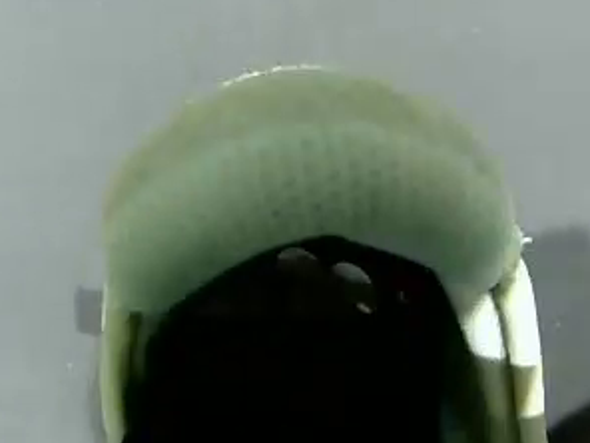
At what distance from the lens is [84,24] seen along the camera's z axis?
0.498 feet

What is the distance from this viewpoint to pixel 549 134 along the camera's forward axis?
0.513 ft

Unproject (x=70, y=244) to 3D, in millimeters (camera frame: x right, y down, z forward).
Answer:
(-86, 13, 147)

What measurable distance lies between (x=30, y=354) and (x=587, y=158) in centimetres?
25.2

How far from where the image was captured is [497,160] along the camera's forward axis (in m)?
0.155

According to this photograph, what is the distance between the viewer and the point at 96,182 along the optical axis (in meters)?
0.149

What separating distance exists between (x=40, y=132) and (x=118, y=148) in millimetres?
38

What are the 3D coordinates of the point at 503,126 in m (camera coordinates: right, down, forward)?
(0.086, -0.035, 0.156)

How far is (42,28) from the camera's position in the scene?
151mm

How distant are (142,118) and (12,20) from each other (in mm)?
91

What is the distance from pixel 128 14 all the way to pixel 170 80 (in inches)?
1.52

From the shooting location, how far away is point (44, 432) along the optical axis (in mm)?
143

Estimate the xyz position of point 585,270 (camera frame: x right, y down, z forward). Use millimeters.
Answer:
(126, 29, 154)

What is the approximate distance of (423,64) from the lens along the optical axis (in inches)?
6.13

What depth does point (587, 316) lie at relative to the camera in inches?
6.05

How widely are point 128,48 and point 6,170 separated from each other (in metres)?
0.075

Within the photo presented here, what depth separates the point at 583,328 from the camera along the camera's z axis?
0.153 m

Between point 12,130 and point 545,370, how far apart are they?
0.247m
